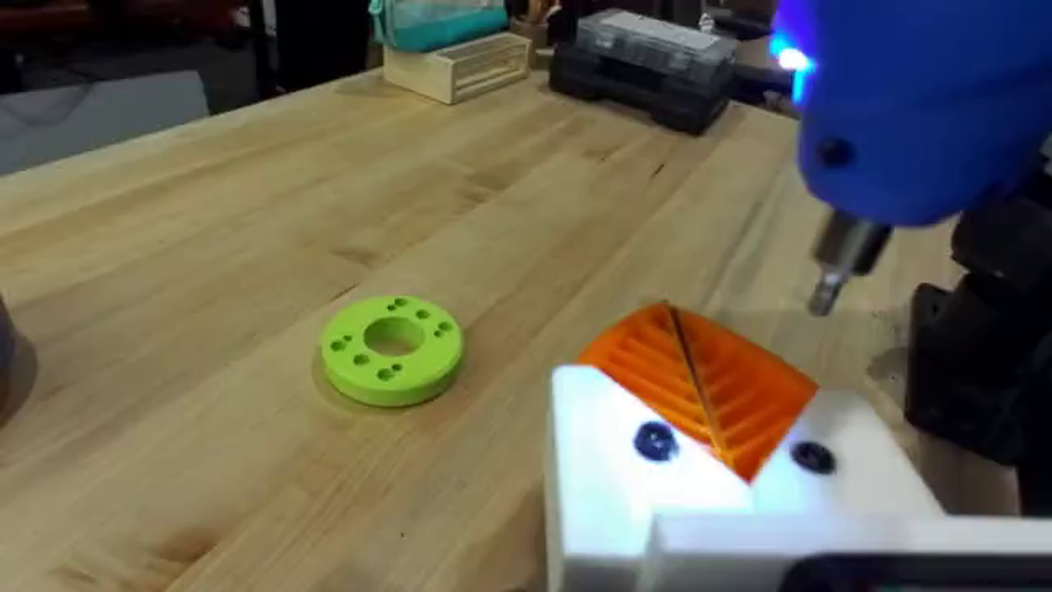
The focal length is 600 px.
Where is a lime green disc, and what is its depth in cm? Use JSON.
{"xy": [392, 337], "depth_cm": 39.8}
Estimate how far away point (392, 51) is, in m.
0.77
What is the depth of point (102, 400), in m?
0.34
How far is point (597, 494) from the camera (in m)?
0.11
